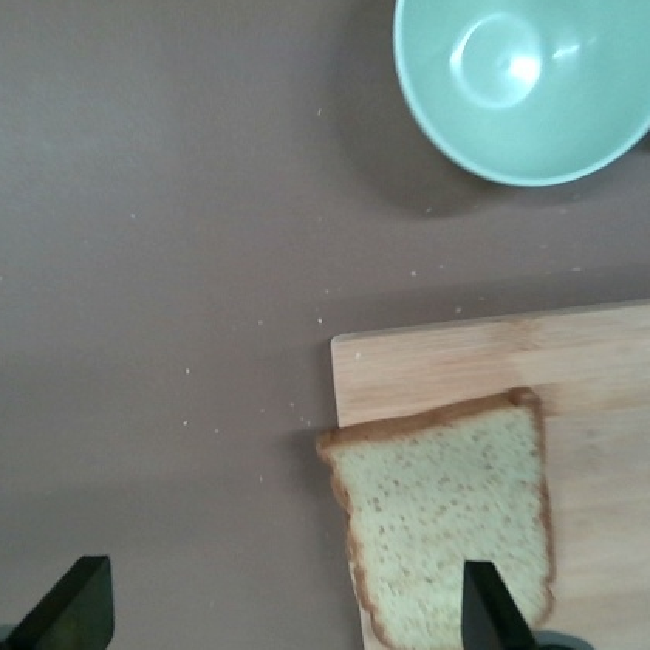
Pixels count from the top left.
find the forward offset of the green bowl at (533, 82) from the fingertips along the approach axis
Answer:
13.8 centimeters.
How far sideways must you move the gripper to be aligned with the green bowl?
Answer:
10.7 centimeters right.
Measure how far the green bowl sits above or below the gripper's centerline in the wrist view.
Answer:
17.5 centimeters up.
